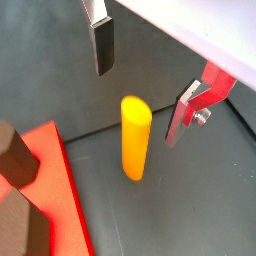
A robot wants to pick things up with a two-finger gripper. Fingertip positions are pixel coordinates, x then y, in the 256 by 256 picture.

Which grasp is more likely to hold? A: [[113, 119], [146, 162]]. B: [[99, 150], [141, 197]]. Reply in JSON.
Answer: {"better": "A", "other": "misses"}

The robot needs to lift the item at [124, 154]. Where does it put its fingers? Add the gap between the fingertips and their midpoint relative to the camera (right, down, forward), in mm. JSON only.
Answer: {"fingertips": [[115, 117], [155, 153]], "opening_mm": 58, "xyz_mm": [11, 4, 179]}

